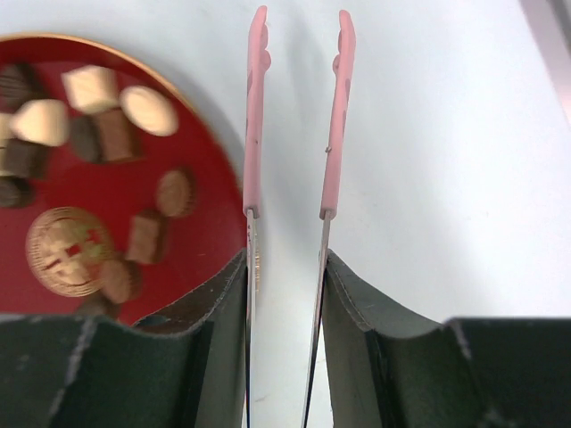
> If only the left half of the picture were kept, would the dark chunk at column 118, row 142 be cropped out?
No.
> Which side of the photo is the gold emblem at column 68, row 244 not on, right or left?
Right.
> If the gripper ignored the item closer to the image's bottom edge, which of the gold emblem or the dark chunk would it pick?
The dark chunk.
> If the gripper closed right now aiming at the dark chunk, on which side of the gripper, from the camera's view, would the dark chunk be left behind, right or left?
Left.
> To slide the gold emblem toward the centre of the photo, which side of it should I push, right or left?
Left.
